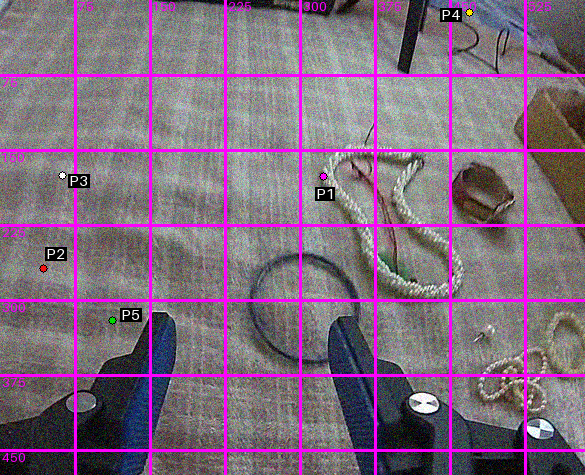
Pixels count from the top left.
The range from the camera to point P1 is 30.2 centimeters.
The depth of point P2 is 21.2 centimeters.
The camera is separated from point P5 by 20.9 centimeters.
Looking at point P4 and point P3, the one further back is point P4.
